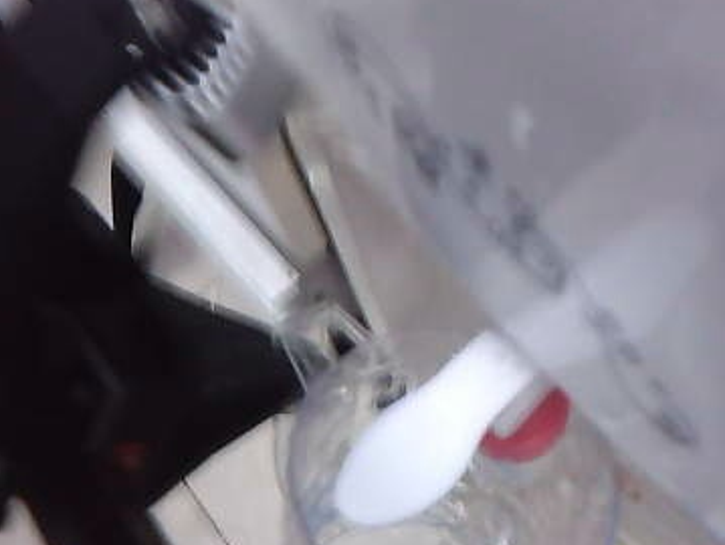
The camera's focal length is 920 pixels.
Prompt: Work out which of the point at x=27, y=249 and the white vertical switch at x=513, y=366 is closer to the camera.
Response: The white vertical switch at x=513, y=366 is closest.

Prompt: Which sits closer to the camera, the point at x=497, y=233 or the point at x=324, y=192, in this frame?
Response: The point at x=497, y=233 is nearer.

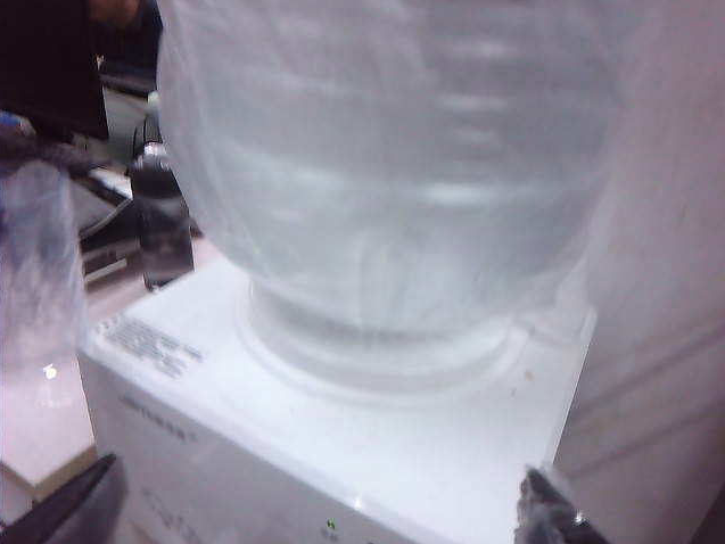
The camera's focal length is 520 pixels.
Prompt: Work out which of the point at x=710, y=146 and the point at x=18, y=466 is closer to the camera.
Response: The point at x=710, y=146 is closest.

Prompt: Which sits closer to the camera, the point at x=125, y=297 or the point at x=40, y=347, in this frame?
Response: The point at x=40, y=347 is nearer.

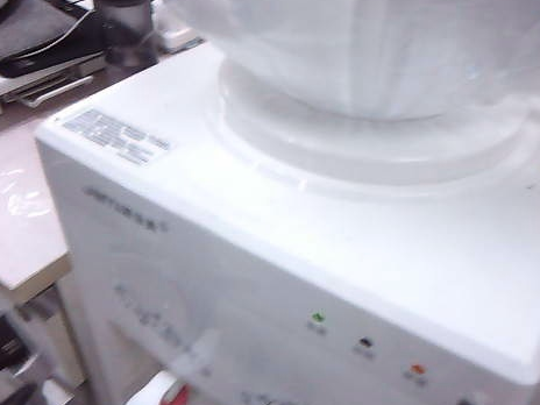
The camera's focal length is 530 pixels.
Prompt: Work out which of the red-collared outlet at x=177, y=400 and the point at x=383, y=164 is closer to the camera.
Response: The point at x=383, y=164 is closest.

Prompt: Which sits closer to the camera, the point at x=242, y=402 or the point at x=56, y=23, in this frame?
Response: The point at x=242, y=402 is nearer.

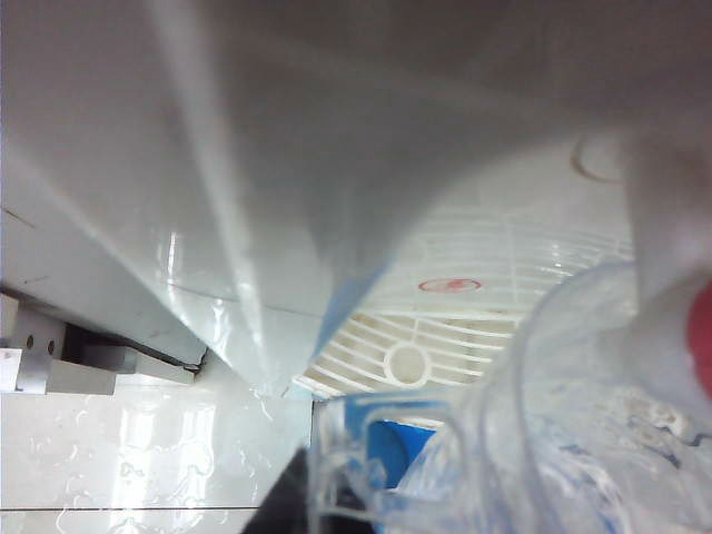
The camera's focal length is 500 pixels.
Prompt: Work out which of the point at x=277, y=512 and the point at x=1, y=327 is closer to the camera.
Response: The point at x=277, y=512 is closest.

